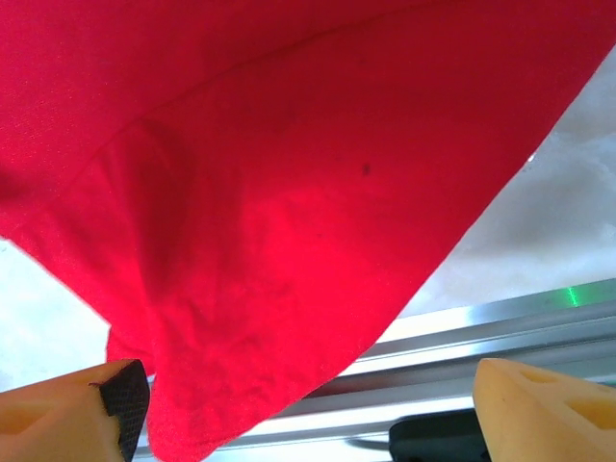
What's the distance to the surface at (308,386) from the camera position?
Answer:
14.8 cm.
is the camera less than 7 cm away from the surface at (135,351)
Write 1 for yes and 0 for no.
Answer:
0
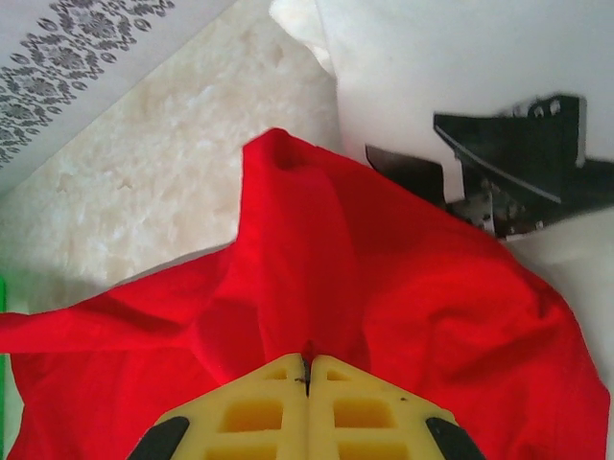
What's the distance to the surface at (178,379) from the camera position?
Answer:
32.1 cm.
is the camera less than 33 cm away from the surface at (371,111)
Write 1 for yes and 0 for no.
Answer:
1
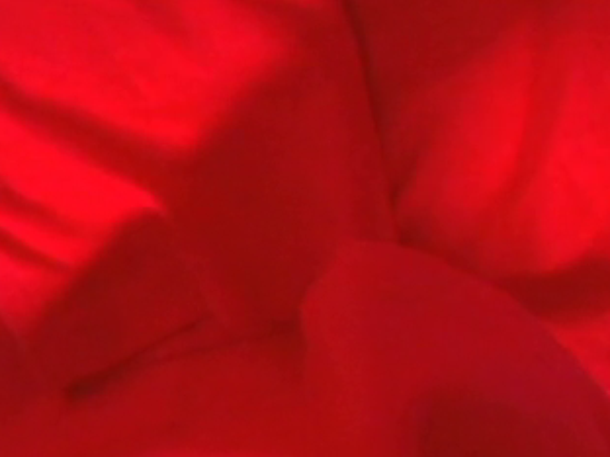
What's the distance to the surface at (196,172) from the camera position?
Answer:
25.0 cm.
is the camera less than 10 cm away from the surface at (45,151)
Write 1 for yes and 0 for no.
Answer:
0
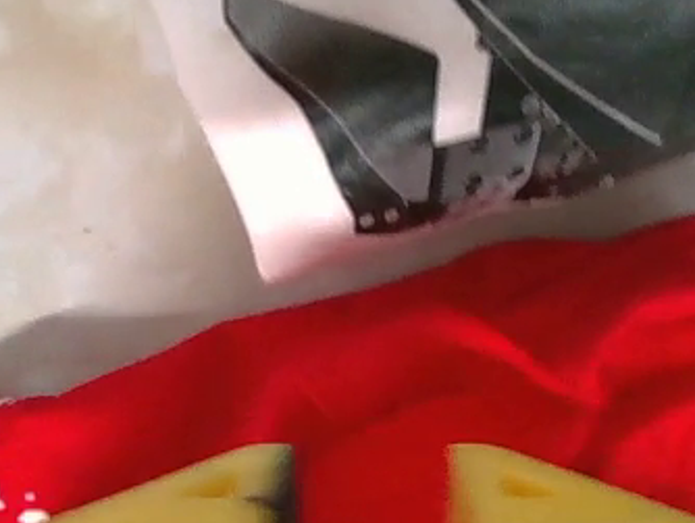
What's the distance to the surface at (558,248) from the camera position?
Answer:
19.5 cm.
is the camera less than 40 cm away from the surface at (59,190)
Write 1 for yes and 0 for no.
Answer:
1
